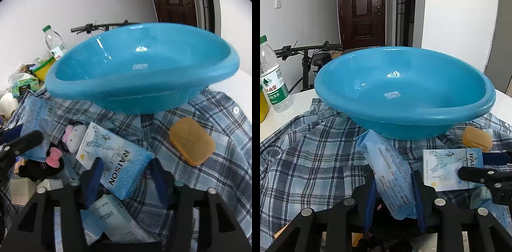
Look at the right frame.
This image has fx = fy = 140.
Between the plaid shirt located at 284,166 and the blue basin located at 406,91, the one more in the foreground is the plaid shirt.
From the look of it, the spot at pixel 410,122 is fourteen centimetres from the camera.
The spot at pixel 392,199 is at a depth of ten centimetres.
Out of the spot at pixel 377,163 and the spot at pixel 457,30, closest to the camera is the spot at pixel 377,163.
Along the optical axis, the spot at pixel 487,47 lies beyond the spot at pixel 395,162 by one hundred sixteen centimetres.
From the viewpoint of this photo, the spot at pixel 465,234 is nine centimetres away.
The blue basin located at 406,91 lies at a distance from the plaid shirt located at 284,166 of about thirty-two centimetres.
